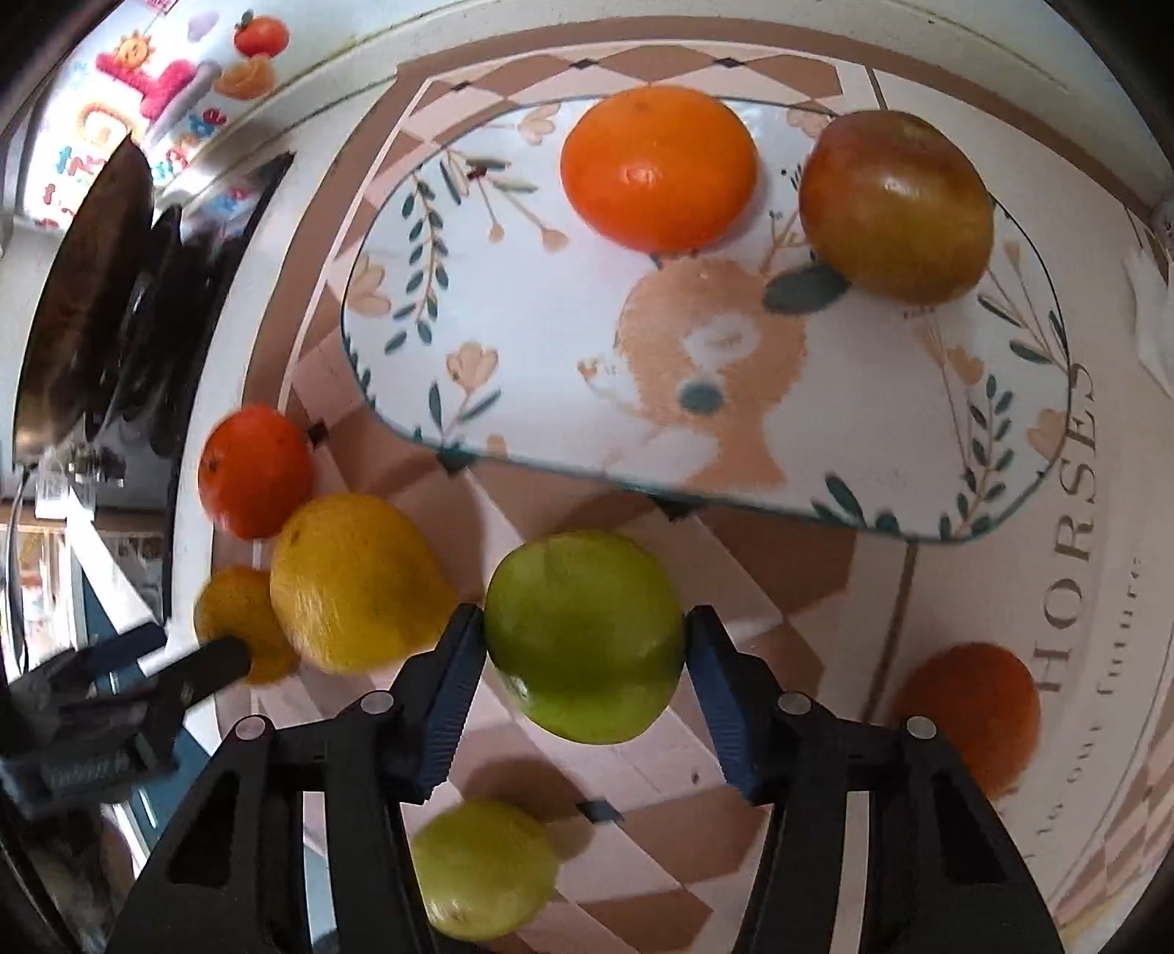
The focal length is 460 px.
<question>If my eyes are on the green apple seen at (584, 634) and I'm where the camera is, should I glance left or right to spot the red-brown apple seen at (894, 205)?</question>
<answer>right</answer>
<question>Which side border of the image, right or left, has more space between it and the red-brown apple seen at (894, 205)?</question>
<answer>left</answer>
